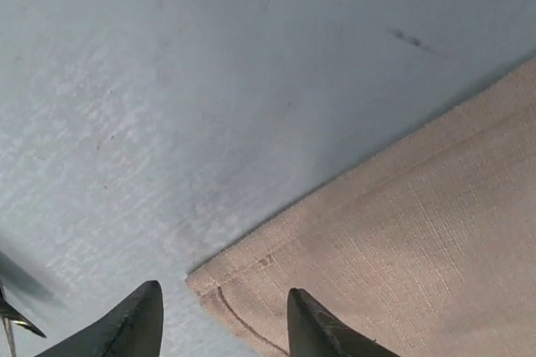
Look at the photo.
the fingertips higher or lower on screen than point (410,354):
Higher
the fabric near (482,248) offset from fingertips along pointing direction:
0.020 m
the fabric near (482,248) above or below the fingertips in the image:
Above
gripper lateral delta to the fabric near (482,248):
Right by 0.092 m
